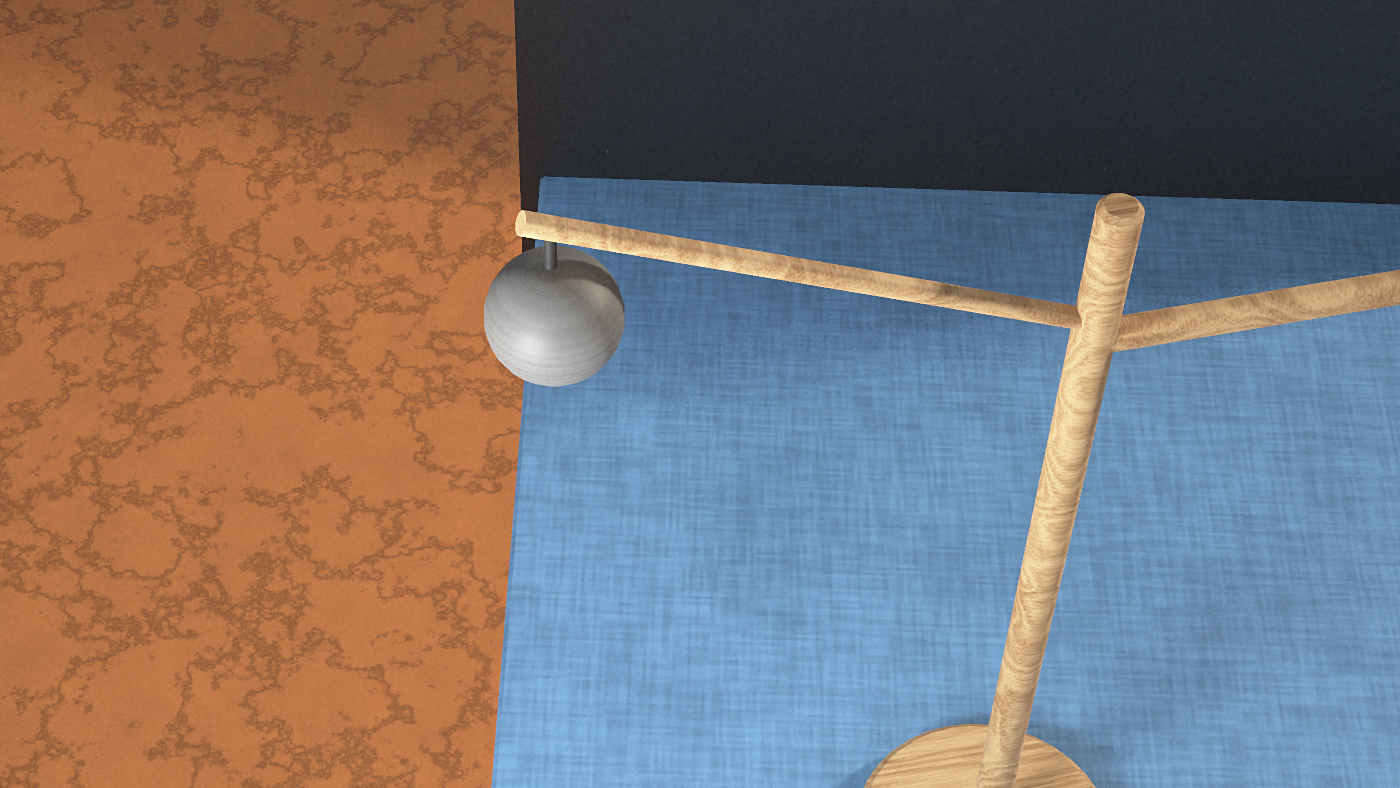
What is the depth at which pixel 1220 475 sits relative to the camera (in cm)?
114.4

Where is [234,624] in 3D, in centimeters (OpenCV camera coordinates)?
(-38.4, 19.0, 211.9)

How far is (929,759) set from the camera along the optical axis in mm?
1025

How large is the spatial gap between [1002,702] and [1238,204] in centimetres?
41.4

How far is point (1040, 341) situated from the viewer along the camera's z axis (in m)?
1.193

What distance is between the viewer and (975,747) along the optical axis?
103.0 cm

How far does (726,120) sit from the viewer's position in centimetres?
122.4

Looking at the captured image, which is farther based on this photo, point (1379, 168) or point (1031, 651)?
point (1379, 168)

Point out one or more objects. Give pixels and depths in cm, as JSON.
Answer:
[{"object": "ball", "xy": [554, 317], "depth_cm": 70.4}]

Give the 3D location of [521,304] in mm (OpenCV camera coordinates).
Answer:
(-49, -25, 706)

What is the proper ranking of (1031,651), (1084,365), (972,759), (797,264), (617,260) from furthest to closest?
(617,260)
(972,759)
(1031,651)
(1084,365)
(797,264)

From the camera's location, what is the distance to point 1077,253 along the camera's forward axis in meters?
1.231

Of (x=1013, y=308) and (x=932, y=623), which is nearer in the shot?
(x=1013, y=308)

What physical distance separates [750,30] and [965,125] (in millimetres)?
119

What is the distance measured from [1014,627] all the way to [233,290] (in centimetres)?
157.2

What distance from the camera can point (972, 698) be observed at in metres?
1.062

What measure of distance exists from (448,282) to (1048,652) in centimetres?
137.0

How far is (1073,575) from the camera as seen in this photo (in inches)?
43.50
